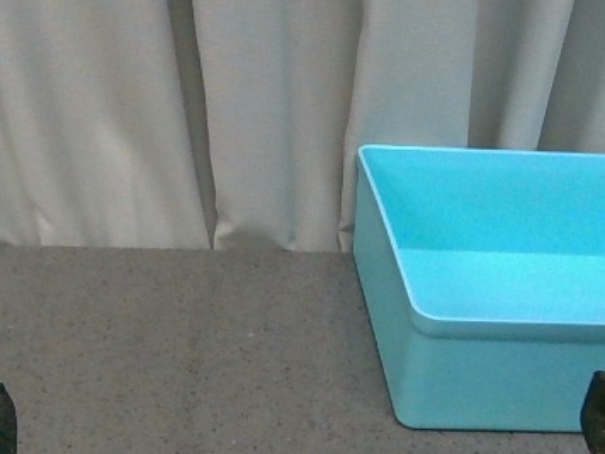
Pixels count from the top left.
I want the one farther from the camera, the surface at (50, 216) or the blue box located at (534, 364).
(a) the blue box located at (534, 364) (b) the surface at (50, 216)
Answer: (b)
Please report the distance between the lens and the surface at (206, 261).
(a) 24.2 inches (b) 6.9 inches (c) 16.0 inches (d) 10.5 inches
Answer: (a)
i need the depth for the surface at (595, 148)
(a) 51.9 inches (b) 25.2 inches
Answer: (b)
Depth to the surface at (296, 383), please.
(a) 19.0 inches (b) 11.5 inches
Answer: (a)
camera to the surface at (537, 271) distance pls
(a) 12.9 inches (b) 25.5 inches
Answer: (b)
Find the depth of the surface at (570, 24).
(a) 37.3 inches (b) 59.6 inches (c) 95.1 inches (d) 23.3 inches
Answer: (d)
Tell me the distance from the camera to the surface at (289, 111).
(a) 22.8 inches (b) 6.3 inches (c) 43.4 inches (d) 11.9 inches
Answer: (a)
